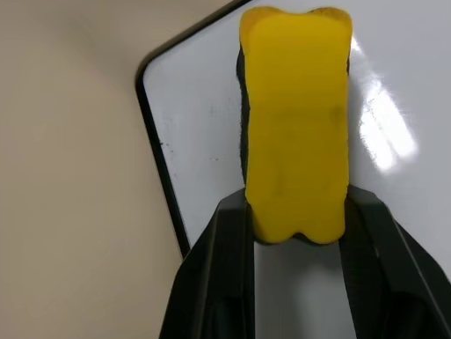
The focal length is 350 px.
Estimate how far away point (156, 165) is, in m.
0.143
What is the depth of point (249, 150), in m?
0.090
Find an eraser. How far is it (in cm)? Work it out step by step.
Pixel: (294, 119)
Edges: (290, 237), (295, 13)
Size in pixels = √((295 − 290)² + (237 − 13)²) = 224 px
Physical size ≈ 5.9 cm
Depth = focal length × physical size / size in pixels = 350 × 5.9 / 224 = 9.2 cm
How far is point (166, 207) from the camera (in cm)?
14.0
